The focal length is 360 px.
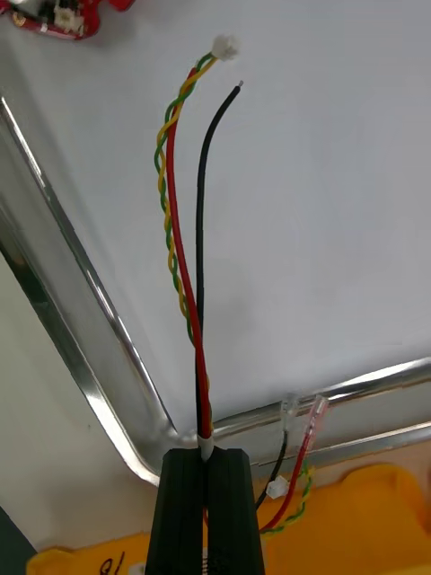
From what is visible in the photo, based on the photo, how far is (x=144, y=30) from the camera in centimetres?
15.0

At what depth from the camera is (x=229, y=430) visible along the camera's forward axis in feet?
0.697

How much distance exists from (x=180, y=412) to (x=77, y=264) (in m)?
0.106

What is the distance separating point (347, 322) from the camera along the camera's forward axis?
7.47 inches

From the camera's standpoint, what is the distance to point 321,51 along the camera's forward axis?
0.149 m

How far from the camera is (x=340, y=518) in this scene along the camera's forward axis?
0.204m

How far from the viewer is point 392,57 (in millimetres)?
149

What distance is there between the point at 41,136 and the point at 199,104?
0.251ft

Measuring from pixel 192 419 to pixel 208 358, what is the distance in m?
0.044

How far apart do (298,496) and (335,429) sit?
6.8cm

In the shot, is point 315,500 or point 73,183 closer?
point 73,183

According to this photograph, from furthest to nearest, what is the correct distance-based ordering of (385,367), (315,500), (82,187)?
(315,500)
(385,367)
(82,187)

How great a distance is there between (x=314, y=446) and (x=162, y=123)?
0.181m

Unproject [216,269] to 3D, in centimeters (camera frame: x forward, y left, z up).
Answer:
(18.4, -0.5, 0.9)

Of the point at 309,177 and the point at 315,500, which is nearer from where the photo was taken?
the point at 309,177

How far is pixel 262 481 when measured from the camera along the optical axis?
0.644 ft

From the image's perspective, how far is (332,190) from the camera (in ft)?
0.551

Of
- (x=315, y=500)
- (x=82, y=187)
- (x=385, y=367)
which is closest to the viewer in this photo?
(x=82, y=187)

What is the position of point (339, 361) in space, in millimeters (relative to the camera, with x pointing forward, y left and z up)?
(198, -74, -42)

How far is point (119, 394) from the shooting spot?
0.619ft

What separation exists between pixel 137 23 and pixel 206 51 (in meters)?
0.031

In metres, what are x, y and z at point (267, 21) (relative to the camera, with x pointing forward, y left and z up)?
(0.147, -0.025, 0.111)

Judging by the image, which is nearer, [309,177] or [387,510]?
[309,177]
